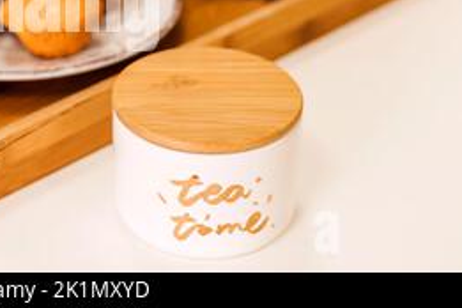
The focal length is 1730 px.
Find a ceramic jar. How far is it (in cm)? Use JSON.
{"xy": [206, 151], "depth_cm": 95.4}
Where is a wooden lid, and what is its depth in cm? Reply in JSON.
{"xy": [206, 100], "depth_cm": 98.9}
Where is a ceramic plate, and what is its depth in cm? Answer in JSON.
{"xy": [16, 57], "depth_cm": 110.9}
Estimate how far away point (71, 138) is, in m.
1.058
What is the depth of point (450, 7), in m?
1.235
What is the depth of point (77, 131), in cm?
105.8
